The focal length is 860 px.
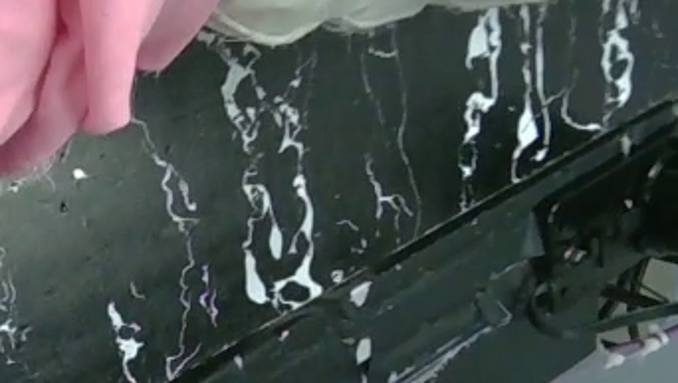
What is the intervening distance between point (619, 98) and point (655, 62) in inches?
1.34

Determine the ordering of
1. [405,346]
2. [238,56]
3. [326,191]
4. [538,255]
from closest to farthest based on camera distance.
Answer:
[238,56] → [326,191] → [405,346] → [538,255]

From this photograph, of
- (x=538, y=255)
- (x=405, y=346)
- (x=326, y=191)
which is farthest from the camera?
(x=538, y=255)

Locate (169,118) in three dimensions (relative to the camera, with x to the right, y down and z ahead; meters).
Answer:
(-0.063, -0.027, 0.317)

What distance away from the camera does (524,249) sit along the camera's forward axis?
492mm

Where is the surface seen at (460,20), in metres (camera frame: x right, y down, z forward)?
(0.051, -0.075, 0.419)

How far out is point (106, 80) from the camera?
15.7cm

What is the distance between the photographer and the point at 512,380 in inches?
20.05

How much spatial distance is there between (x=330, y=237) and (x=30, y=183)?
5.81 inches

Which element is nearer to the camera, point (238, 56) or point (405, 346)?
point (238, 56)

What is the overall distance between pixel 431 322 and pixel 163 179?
18.5 centimetres

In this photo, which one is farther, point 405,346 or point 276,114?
point 405,346

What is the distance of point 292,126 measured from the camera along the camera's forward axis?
36.0 cm

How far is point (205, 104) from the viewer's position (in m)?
0.33

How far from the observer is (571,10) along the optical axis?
1.548 ft

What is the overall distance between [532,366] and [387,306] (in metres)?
0.14

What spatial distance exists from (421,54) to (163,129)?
13.7 cm

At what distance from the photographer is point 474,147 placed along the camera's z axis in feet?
1.45

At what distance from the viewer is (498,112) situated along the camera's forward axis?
0.45 m

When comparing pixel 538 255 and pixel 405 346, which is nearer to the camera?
pixel 405 346

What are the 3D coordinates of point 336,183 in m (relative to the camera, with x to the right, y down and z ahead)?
(-0.003, -0.003, 0.384)

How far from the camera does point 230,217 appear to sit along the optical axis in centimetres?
34.7

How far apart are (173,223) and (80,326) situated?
2.12 inches
